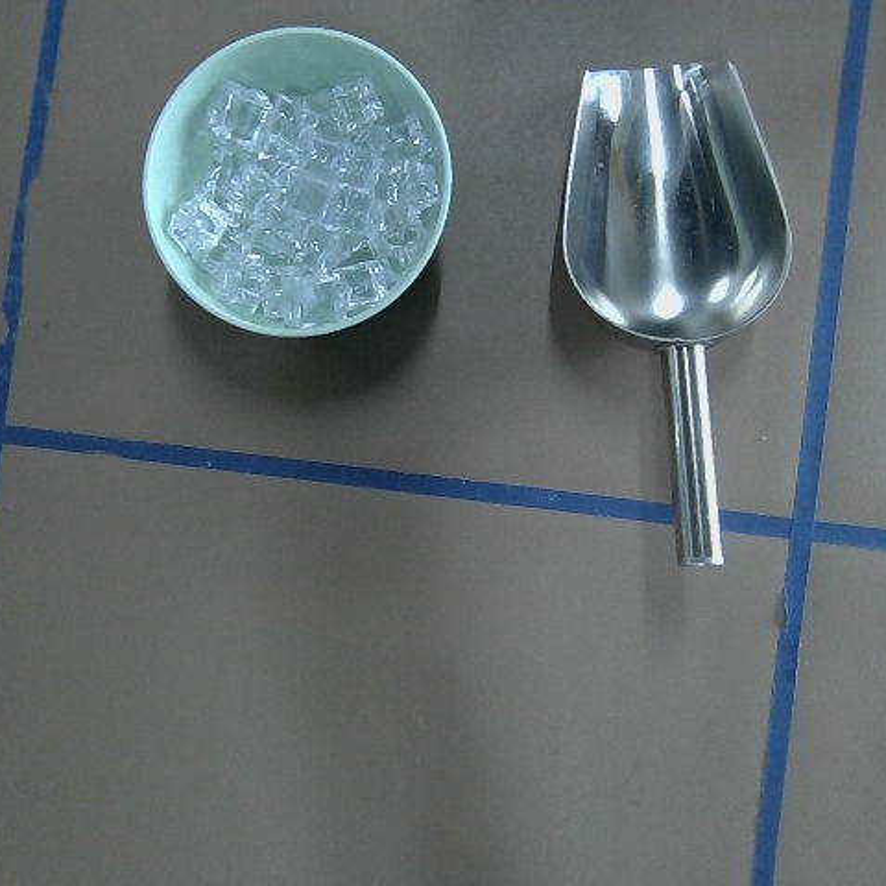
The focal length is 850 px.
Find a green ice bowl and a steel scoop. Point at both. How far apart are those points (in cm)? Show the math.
Green ice bowl: at (298, 176), depth ≈ 39.0 cm
Steel scoop: at (680, 205), depth ≈ 38.9 cm
Offset in the image plane ≈ 17.5 cm
Depth offset = 39.0 - 38.9 = 0.1 cm
Straight-line distance = √(offset in the image plane² + depth offset²) = √(17.5² + 0.1²) = 17.5 cm
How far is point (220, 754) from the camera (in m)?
0.419
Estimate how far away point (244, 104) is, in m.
0.386
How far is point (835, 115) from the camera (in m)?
0.408
